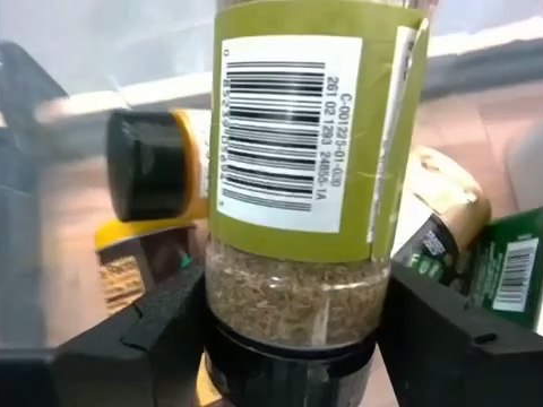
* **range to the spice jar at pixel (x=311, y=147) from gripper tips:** 0.052 m.
